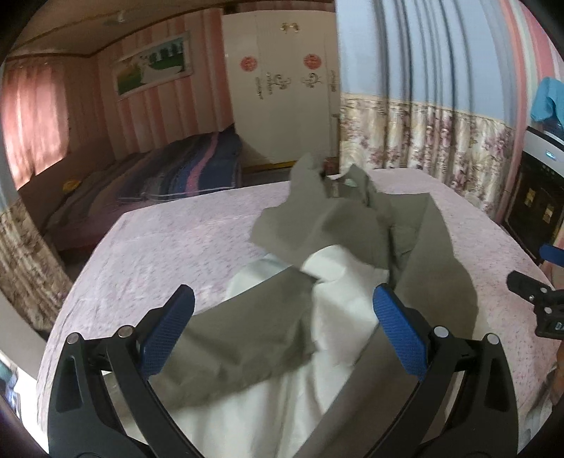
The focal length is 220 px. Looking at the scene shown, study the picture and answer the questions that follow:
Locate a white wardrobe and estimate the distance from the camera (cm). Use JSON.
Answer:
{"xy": [282, 88], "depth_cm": 219.3}

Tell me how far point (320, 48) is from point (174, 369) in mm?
2947

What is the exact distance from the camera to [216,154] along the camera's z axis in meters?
1.707

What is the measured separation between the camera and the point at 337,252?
188mm

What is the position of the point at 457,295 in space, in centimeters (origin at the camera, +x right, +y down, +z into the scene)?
(19.1, 7.7, 17.1)

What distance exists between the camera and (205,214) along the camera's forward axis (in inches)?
19.47

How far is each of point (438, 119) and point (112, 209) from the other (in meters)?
1.927

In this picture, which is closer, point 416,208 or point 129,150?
point 416,208

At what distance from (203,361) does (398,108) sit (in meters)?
0.730

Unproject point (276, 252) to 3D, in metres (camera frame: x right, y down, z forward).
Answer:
(-0.007, 0.030, 0.241)

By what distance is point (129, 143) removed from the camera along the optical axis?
103.25 inches

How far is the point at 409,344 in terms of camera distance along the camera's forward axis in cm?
6.4

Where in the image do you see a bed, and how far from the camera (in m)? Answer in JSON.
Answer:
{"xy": [169, 176], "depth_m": 1.373}

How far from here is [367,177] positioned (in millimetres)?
451

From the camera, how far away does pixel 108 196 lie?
4.248 feet

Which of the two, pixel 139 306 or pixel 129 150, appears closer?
pixel 139 306

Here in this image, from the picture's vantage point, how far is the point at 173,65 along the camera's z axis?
215.0cm

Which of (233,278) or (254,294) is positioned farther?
(233,278)

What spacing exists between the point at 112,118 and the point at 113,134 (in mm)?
276
